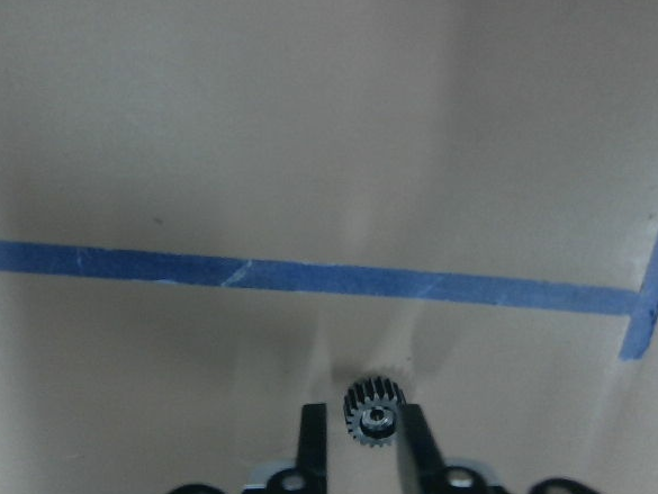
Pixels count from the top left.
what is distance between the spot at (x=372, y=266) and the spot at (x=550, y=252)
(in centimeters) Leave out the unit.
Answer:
5.8
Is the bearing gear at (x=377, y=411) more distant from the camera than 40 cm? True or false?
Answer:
false
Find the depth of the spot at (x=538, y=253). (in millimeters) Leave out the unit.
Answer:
170
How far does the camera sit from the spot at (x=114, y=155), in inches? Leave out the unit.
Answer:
5.9
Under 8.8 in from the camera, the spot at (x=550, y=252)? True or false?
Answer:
true
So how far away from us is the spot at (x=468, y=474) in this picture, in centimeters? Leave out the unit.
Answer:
11.4
